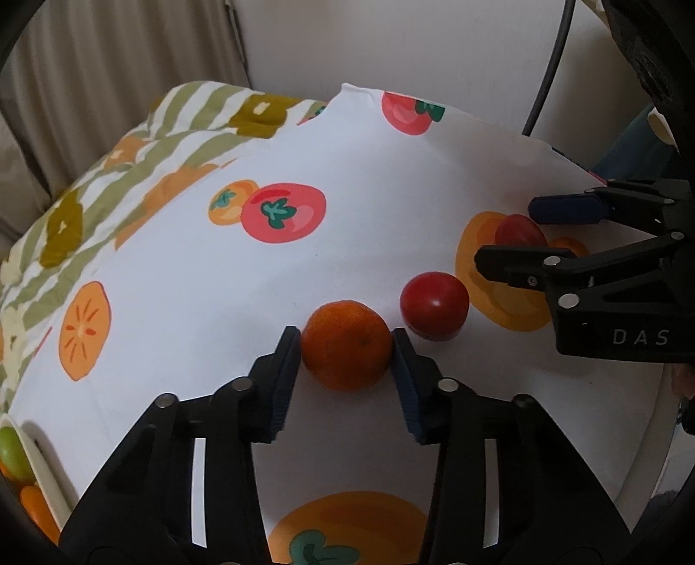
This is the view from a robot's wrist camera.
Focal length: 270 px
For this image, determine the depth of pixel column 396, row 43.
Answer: 20.5 inches
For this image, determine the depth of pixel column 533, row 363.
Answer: 4.5 inches
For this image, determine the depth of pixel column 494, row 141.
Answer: 6.3 inches
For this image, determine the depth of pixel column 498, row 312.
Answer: 5.2 inches
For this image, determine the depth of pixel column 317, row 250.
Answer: 6.3 inches
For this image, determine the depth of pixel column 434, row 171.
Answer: 7.9 inches
